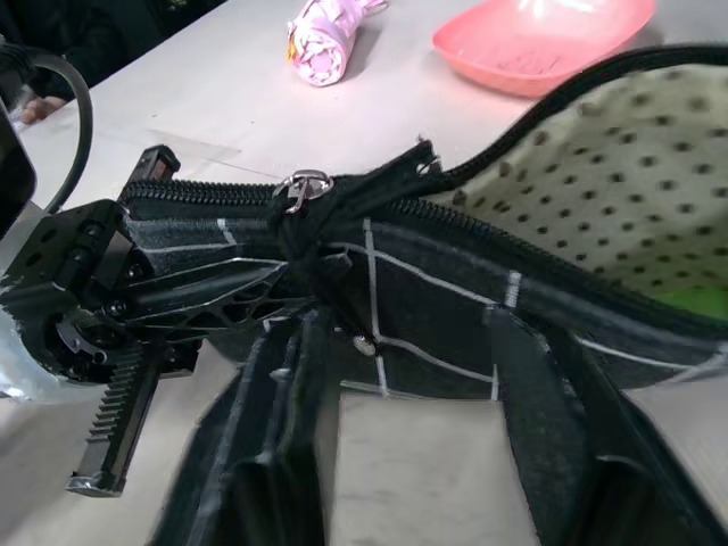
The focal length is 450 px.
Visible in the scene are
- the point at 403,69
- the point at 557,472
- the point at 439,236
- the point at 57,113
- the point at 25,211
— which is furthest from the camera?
the point at 57,113

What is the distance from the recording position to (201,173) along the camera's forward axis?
38.1 cm

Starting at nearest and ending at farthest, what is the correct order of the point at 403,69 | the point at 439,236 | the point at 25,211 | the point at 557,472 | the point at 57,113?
1. the point at 557,472
2. the point at 439,236
3. the point at 25,211
4. the point at 403,69
5. the point at 57,113

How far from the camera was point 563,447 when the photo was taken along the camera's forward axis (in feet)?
0.208

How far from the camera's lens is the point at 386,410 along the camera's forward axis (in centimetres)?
20.3

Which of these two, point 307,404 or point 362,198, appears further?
point 362,198

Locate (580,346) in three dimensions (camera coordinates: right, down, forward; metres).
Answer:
(0.037, 0.012, 0.075)

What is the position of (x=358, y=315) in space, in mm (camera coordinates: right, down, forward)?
(0, 12, 129)

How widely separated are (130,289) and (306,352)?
85mm

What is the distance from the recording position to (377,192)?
0.365 feet

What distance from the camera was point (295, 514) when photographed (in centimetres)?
6.1

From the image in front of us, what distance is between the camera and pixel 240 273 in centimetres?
12.2

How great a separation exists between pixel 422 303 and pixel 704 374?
0.072m

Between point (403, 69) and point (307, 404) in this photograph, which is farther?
point (403, 69)

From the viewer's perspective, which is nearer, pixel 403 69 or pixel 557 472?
pixel 557 472

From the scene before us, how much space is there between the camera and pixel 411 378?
148mm

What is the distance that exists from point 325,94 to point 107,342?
34.4cm

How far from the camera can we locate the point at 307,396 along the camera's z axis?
67 millimetres

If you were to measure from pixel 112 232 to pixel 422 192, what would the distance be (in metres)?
0.101

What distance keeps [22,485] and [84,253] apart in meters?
0.165

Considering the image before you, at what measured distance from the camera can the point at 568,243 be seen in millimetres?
156

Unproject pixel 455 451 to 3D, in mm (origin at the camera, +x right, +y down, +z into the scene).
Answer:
(40, 74, 185)

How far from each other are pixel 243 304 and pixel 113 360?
0.056 m
